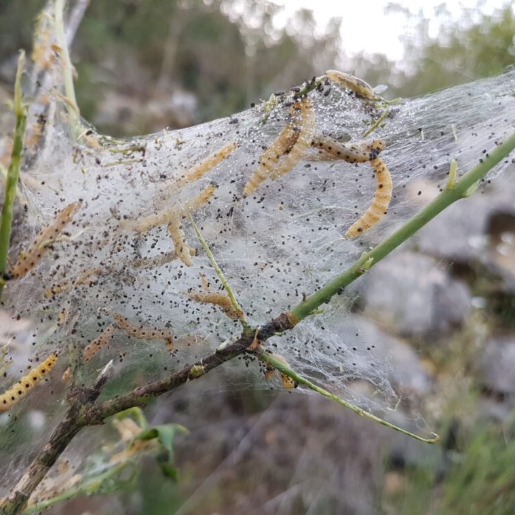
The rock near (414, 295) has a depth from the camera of 89.7 centimeters.
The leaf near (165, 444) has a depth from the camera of 18.2 centimeters.
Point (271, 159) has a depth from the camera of 23.8 centimeters.
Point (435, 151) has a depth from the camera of 30.7 centimeters.
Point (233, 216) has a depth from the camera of 27.3 centimeters.
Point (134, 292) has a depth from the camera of 27.6 centimeters.
